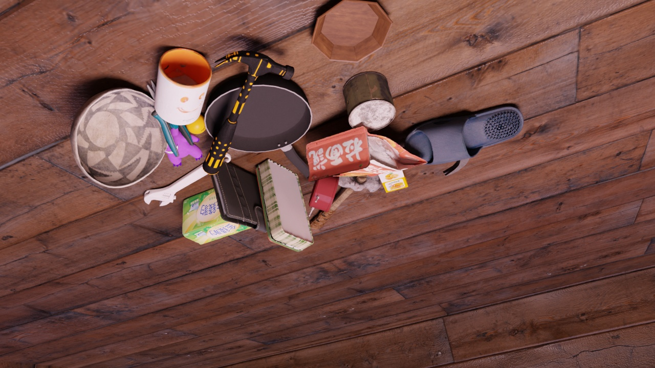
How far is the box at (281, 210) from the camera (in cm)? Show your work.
Edges: (270, 159), (292, 249)
Actual size across the view ≈ 21.1 cm
Size in pixels = sqrt((292 - 270)^2 + (249 - 159)^2) = 93 px
Focal length ≈ 470 px
Distance from the camera = focal length * actual size / size in pixels = 470 * 21.1 / 93 = 106.6 cm
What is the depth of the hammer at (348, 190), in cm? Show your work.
Edges: (310, 222), (378, 177)
Actual size across the view ≈ 22.1 cm
Size in pixels = sqrt((378 - 310)^2 + (222 - 177)^2) = 82 px
Distance from the camera = focal length * actual size / size in pixels = 470 * 22.1 / 82 = 126.7 cm
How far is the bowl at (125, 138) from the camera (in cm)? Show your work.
Edges: (119, 88), (119, 187)
Actual size across the view ≈ 17.8 cm
Size in pixels = 187 - 88 = 99 px
Distance from the camera = focal length * actual size / size in pixels = 470 * 17.8 / 99 = 84.5 cm
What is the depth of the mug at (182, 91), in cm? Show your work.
Edges: (181, 47), (181, 125)
Actual size across the view ≈ 13.1 cm
Size in pixels = 125 - 47 = 78 px
Distance from the camera = focal length * actual size / size in pixels = 470 * 13.1 / 78 = 78.9 cm
